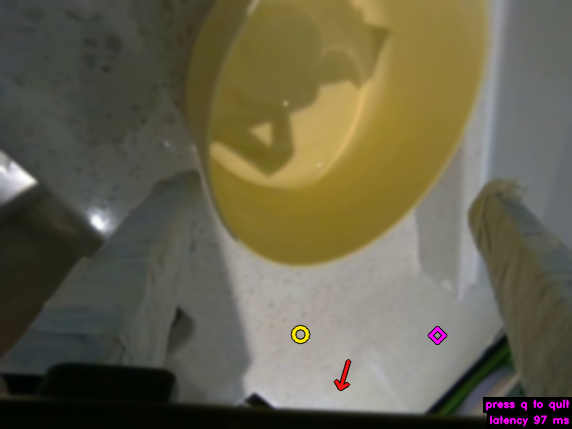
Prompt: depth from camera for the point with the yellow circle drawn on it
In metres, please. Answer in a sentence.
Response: From where the picture was taken, the point with the yellow circle drawn on it is about 0.278 m away.

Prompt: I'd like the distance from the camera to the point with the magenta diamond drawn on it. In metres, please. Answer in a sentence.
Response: The point with the magenta diamond drawn on it is at a depth of 0.430 m.

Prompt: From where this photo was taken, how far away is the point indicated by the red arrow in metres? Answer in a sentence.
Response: From the lens, the point indicated by the red arrow is about 0.364 m away.

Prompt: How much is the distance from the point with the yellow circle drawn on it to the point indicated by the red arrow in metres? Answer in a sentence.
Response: The point with the yellow circle drawn on it and the point indicated by the red arrow are 0.124 m apart.

